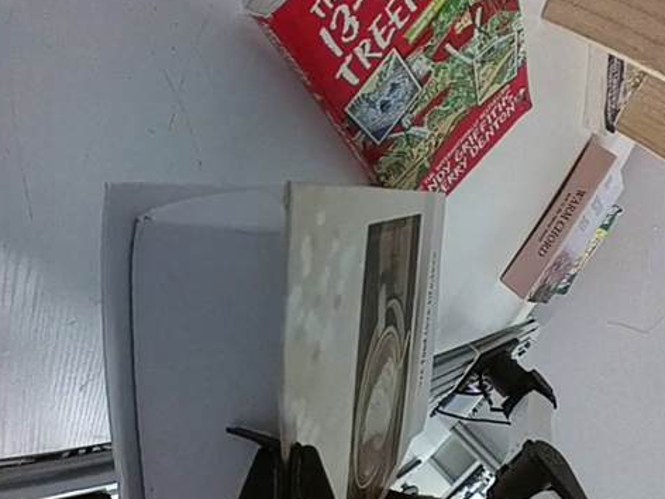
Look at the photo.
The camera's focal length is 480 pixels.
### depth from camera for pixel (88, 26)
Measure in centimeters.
Approximately 13.0 centimeters.

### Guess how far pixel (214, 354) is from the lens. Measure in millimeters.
Approximately 92 millimeters.

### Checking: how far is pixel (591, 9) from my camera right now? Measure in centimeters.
Approximately 28.0 centimeters.

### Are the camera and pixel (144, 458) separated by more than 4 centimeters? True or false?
True.

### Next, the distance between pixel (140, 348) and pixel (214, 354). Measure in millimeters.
Approximately 18 millimeters.

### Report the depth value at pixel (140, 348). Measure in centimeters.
Approximately 9.6 centimeters.

